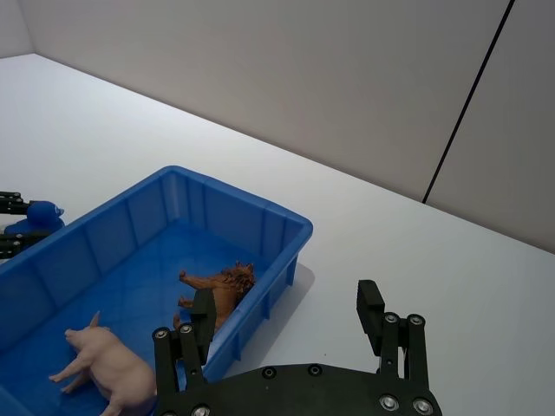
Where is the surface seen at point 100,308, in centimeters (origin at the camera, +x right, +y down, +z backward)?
(-15.9, 9.0, -30.7)

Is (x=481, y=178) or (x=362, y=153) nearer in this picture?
(x=481, y=178)

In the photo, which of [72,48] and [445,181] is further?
[72,48]

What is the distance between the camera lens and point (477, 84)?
386 mm

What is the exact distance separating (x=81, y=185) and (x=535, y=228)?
59.0 cm

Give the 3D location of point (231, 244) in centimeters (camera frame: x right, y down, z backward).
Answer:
(-4.9, 4.0, -38.1)

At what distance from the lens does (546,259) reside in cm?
41.1

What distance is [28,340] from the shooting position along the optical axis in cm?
27.6

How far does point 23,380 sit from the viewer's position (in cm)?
25.3

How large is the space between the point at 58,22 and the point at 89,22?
11.7cm

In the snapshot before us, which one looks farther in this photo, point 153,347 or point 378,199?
point 378,199

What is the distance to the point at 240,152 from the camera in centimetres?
54.9

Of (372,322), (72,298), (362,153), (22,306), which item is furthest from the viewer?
(362,153)

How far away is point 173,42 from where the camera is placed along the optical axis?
1.946 feet

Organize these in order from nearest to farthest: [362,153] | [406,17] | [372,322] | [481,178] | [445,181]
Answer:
[372,322] → [406,17] → [481,178] → [445,181] → [362,153]

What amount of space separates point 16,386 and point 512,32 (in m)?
0.543

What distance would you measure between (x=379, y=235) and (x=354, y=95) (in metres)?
0.197

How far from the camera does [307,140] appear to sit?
55.0 cm

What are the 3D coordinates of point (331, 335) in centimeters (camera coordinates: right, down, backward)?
(5.1, 11.6, -30.9)

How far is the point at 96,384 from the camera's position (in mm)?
237

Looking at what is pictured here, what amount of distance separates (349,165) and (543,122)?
242 mm

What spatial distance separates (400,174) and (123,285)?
38.5 cm

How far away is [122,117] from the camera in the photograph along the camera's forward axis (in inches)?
23.93
